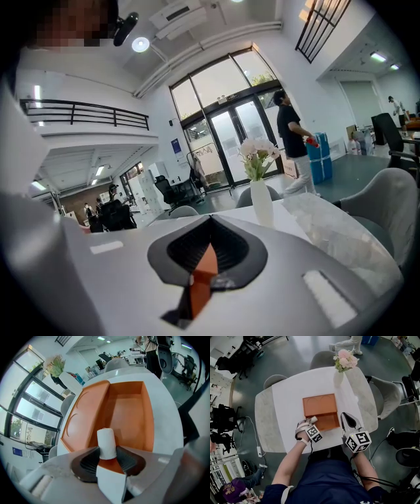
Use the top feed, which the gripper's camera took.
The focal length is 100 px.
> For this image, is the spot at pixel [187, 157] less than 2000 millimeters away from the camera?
No.
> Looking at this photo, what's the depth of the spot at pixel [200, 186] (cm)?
About 290.0 centimeters.
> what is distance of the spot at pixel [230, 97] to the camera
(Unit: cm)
About 246.9 centimeters.
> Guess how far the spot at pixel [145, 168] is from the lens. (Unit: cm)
About 358.4 centimeters.
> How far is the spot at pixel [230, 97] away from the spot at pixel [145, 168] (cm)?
About 395.4 centimeters.
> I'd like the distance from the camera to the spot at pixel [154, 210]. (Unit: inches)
About 128.1 inches.
